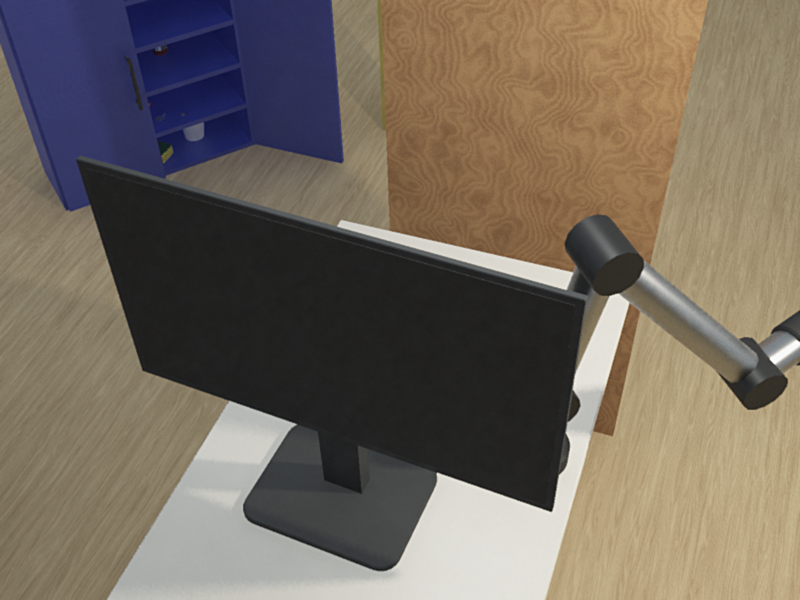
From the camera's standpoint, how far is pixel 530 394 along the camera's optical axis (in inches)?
39.38

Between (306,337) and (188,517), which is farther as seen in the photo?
(188,517)

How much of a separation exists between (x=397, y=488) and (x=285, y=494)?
0.146 m

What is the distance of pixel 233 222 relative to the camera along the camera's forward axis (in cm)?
100.9

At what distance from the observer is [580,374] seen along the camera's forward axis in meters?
1.439

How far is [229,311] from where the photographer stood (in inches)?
44.01

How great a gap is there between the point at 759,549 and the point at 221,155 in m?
1.855

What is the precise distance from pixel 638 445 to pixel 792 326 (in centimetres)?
99.6

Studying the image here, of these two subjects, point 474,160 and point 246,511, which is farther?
point 474,160

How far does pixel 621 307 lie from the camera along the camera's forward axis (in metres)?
1.532

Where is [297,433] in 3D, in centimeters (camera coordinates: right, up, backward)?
(-14.1, -18.4, -136.2)

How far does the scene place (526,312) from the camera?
0.923m

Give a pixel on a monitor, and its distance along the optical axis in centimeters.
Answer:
[344,356], 108.6 centimeters

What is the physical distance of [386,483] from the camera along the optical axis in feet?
4.270

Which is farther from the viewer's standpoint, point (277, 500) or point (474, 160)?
point (474, 160)

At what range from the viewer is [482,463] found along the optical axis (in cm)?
111.6

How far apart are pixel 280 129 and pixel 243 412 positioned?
66.28 inches

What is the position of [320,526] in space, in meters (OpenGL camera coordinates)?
(-0.101, -0.288, -1.258)
